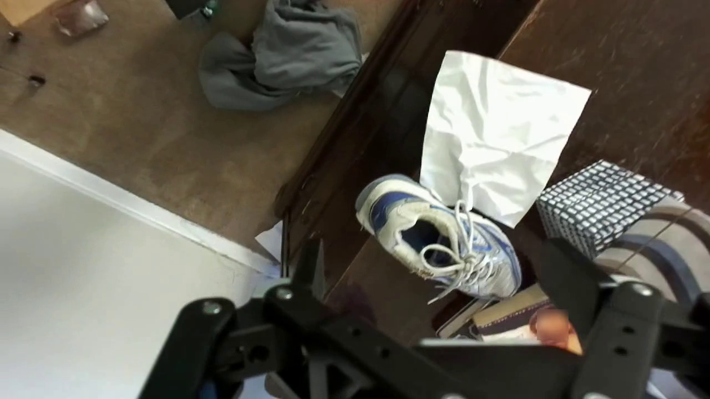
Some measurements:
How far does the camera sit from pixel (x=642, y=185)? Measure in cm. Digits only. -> 49.0
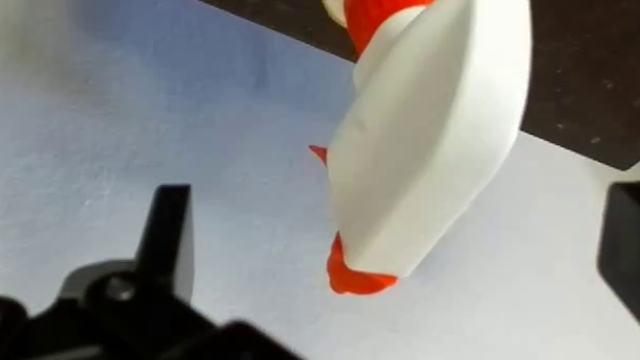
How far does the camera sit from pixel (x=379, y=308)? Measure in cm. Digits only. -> 76.2
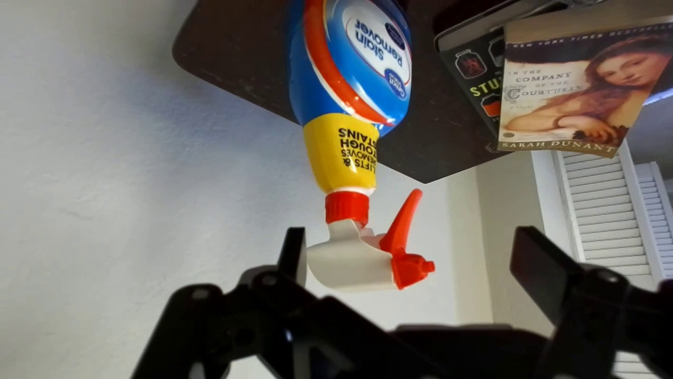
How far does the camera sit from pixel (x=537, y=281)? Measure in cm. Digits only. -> 14.0
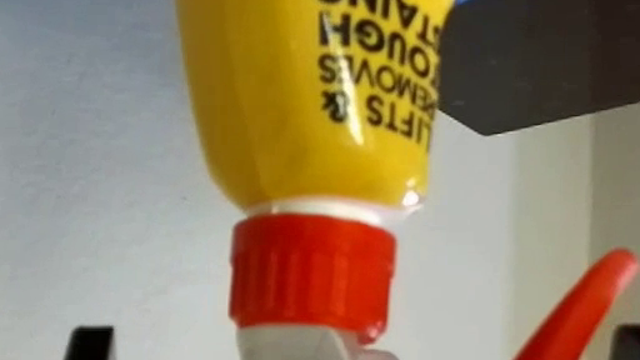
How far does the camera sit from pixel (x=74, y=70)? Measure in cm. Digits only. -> 70.7
